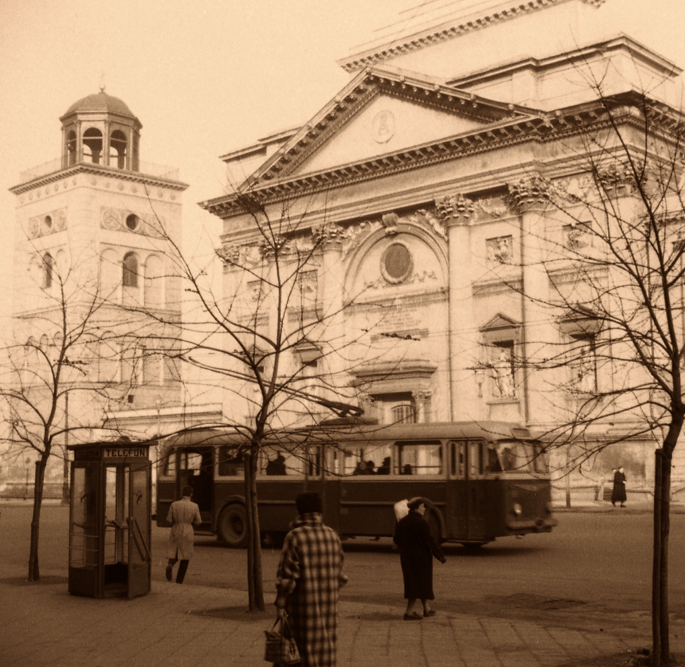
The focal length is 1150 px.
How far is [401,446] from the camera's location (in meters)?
24.9

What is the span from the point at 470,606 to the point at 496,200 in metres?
29.5

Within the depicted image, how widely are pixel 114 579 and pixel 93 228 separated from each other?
206 feet

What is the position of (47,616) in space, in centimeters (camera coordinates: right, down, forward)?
(-355, 341, 1378)

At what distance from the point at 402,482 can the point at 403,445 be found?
83 cm

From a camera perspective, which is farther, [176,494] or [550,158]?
[550,158]

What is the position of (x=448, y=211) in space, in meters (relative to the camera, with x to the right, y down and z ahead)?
(4.08, -4.66, 43.91)

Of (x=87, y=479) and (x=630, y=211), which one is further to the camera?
(x=630, y=211)

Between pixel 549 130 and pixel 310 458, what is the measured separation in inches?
796

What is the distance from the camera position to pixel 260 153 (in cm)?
5457

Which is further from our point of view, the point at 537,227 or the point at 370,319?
the point at 370,319

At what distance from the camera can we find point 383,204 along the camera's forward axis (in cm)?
4654

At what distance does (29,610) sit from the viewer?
47.3 feet

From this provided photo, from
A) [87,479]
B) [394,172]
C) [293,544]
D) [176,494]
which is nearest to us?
[293,544]

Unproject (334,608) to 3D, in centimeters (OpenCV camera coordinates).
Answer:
(-6, 200, 834)

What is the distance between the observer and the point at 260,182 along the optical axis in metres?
50.7

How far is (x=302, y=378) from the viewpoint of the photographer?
15.1 meters

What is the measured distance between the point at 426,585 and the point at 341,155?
3629cm

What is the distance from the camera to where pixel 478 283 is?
43.5 meters

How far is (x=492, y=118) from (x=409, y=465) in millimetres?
21504

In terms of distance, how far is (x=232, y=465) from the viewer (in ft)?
89.2

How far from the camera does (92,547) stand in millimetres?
15908

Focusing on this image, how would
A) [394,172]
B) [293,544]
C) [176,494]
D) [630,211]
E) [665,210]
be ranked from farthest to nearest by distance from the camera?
[394,172] → [630,211] → [176,494] → [665,210] → [293,544]
